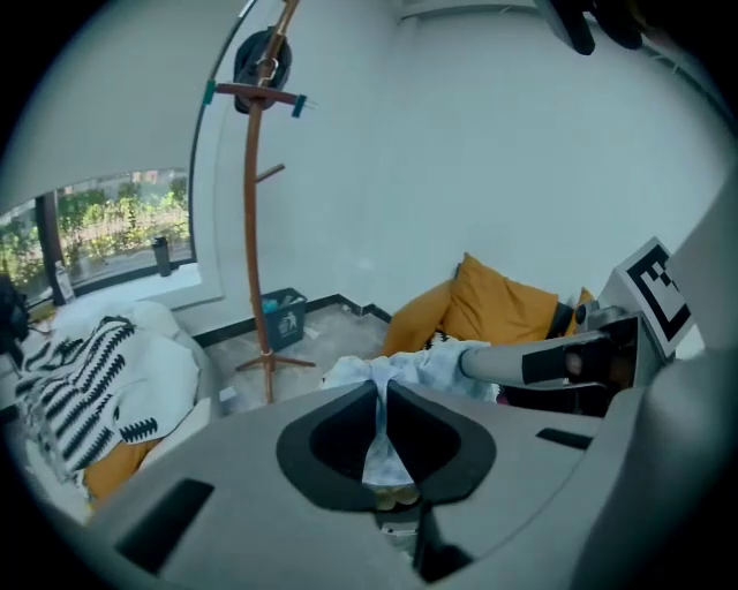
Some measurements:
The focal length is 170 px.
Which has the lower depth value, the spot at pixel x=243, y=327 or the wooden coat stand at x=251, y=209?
The wooden coat stand at x=251, y=209
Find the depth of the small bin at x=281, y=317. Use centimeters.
80.5cm
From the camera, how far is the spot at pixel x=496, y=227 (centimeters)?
75.6cm
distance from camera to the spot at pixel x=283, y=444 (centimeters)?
4.4cm
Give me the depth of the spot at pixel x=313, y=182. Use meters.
0.861m
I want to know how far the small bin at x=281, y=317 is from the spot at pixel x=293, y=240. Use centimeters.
44.9cm
